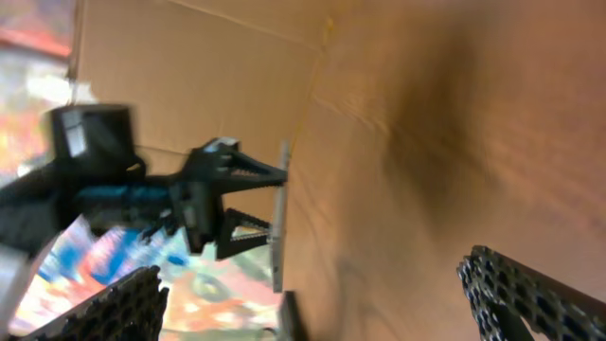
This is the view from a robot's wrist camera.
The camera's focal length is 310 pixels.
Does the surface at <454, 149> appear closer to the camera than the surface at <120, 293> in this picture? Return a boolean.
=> False
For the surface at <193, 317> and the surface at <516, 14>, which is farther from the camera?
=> surface at <193, 317>
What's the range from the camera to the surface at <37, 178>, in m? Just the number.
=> 0.286
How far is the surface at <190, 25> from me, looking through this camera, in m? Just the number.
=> 0.747
